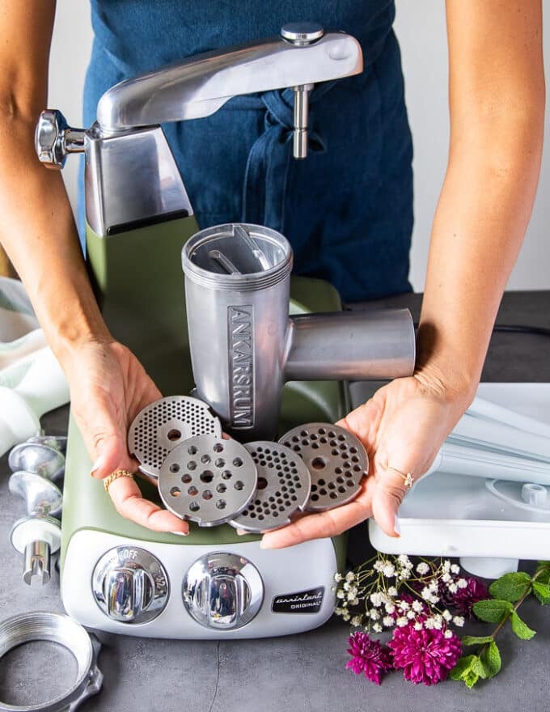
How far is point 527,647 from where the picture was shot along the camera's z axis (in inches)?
27.2

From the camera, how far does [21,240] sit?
0.82 meters

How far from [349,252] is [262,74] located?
44 cm

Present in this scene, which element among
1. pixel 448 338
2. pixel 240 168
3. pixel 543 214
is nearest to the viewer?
pixel 448 338

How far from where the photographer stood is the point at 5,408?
873 millimetres

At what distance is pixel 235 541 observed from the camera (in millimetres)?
645

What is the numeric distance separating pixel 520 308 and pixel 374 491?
55cm

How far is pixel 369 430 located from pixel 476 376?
0.38ft

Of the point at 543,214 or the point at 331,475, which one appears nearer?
the point at 331,475

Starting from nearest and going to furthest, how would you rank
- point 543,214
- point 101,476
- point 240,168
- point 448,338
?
point 101,476 → point 448,338 → point 240,168 → point 543,214

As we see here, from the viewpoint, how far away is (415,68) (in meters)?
1.75

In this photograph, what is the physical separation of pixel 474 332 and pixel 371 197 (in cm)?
31

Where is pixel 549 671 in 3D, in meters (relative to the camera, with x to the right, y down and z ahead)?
(0.22, 0.25, 0.67)

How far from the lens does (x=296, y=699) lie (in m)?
0.64

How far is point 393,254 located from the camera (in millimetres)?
1069

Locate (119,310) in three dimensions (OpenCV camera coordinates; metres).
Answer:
(-0.15, -0.04, 0.80)

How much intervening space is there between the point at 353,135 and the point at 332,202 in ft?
0.28

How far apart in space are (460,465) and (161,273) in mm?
327

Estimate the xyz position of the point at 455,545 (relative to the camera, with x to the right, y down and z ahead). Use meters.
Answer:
(0.15, 0.15, 0.68)

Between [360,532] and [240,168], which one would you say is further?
[240,168]

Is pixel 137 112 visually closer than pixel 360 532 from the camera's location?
Yes

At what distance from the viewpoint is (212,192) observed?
96 centimetres

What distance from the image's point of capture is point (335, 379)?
731 mm
